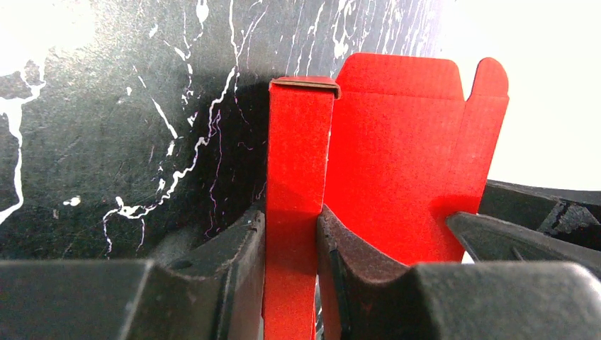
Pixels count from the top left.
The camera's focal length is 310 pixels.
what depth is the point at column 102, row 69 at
approx. 0.092 metres
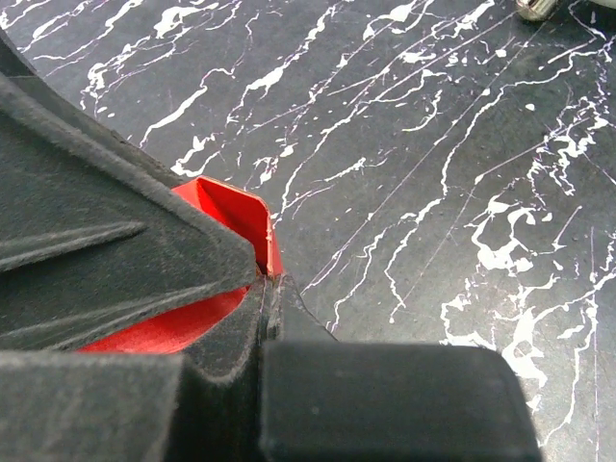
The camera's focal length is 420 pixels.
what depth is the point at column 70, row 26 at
approx. 0.369 metres
